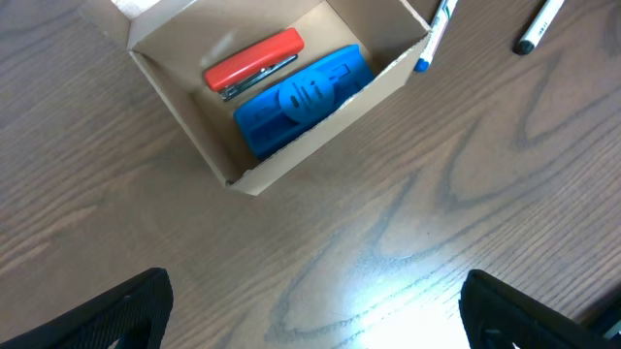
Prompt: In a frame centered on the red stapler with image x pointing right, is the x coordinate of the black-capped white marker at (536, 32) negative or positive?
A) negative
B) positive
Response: B

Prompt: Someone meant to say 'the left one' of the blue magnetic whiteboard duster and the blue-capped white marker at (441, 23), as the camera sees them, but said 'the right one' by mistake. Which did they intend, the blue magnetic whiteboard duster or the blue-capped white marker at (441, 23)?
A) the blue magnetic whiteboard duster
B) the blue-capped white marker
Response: A

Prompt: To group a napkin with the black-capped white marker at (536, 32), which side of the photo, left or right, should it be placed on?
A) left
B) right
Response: B

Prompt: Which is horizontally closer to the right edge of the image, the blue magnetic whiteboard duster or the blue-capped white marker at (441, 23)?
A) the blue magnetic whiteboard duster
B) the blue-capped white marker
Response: B

